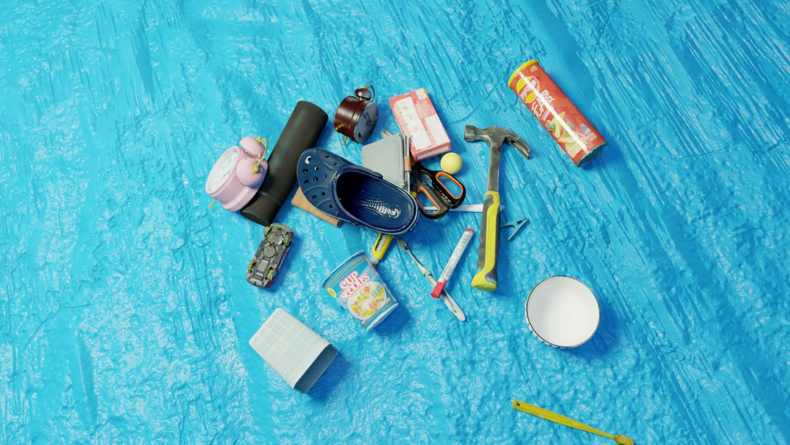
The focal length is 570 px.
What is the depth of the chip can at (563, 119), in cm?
106.1
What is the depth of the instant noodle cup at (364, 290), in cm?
95.8
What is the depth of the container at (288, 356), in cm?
93.1
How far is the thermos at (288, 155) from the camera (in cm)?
106.8
